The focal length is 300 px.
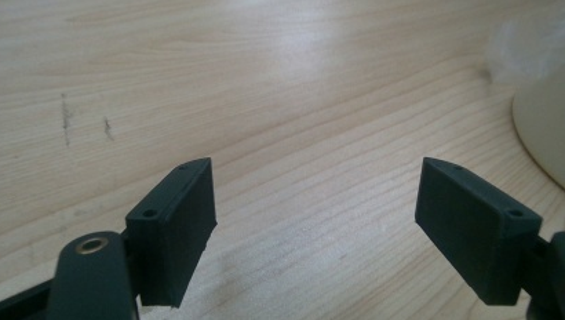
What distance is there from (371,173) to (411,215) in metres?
0.031

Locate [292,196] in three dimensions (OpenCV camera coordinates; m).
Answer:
(0.006, 0.019, 0.157)

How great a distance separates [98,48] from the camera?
0.208 metres

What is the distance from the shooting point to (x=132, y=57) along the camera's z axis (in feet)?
0.673

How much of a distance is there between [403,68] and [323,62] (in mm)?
60

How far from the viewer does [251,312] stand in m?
0.126

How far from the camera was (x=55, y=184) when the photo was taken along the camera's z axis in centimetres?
15.1

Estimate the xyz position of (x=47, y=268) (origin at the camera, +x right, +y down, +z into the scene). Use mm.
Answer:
(-103, 47, 130)

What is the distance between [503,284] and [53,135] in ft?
0.689

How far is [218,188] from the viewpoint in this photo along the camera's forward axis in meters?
0.157

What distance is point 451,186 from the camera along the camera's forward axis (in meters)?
0.084

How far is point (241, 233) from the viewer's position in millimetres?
145

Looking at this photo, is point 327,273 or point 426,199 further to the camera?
point 327,273

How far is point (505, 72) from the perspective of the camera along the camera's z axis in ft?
0.709

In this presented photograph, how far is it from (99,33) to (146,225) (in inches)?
8.35

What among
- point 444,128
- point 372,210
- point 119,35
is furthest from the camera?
point 119,35

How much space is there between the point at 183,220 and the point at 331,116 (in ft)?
0.437

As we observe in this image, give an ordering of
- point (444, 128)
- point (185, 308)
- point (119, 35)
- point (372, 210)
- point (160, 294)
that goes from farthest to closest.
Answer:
1. point (119, 35)
2. point (444, 128)
3. point (372, 210)
4. point (185, 308)
5. point (160, 294)

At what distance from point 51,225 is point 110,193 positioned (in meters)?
0.028

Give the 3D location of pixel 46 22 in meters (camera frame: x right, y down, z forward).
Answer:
(-0.175, -0.102, 0.220)

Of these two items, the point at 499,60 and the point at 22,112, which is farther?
the point at 499,60

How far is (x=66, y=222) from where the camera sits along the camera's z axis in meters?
0.141

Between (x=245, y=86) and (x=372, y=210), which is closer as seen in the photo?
(x=372, y=210)
